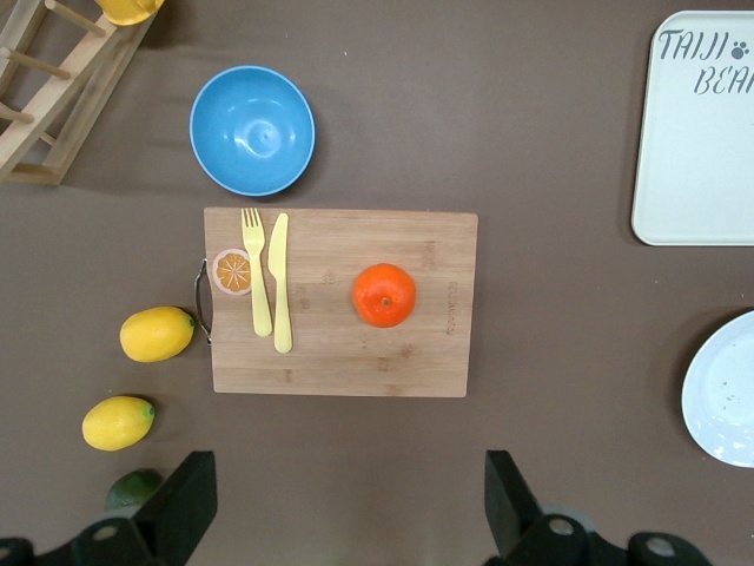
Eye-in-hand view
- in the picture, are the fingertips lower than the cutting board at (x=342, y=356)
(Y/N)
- Y.
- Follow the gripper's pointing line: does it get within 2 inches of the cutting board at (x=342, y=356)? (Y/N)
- N.
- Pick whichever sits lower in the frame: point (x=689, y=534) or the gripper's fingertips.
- Point (x=689, y=534) is lower in the frame.
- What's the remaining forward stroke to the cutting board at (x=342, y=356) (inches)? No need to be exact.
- Around 16 inches to go.
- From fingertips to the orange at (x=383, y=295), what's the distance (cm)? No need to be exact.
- 35 centimetres in a straight line.
